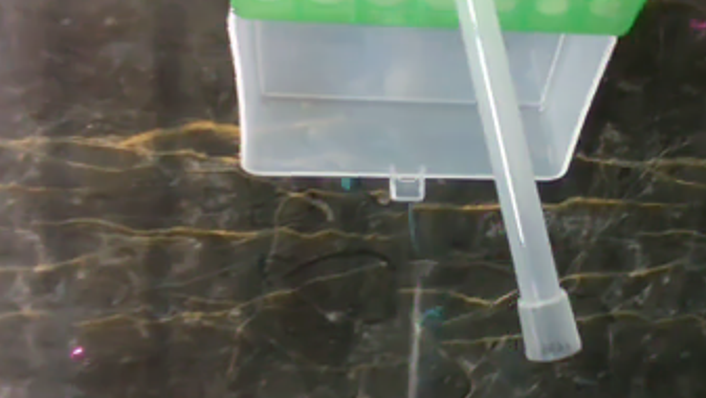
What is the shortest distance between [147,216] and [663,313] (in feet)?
0.770

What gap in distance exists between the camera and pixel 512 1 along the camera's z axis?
272 mm

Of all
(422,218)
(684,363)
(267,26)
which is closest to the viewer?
(267,26)

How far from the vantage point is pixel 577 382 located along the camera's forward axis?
444mm

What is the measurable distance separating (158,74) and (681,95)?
215mm

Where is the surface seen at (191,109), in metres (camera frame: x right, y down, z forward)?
(-0.063, -0.035, 0.389)

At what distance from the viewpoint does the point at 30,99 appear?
0.386 m

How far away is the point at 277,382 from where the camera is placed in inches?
17.25

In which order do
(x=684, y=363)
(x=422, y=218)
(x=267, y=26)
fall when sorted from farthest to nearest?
1. (x=684, y=363)
2. (x=422, y=218)
3. (x=267, y=26)

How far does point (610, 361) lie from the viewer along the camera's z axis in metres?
0.440

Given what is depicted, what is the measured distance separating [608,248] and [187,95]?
193 mm

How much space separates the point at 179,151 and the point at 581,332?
0.647 feet

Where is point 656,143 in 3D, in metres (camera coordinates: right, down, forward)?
(0.131, -0.024, 0.398)

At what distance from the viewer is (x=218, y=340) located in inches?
16.89

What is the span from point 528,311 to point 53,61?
8.80 inches

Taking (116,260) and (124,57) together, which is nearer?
(124,57)

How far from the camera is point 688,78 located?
0.387 metres

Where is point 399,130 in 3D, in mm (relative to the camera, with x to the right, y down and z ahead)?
(19, -28, 384)

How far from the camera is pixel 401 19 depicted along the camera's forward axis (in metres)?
0.280

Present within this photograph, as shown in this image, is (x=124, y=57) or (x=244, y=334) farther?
(x=244, y=334)

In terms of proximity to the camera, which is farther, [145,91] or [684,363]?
[684,363]

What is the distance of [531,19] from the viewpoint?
0.920ft

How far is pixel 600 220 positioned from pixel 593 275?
0.089ft
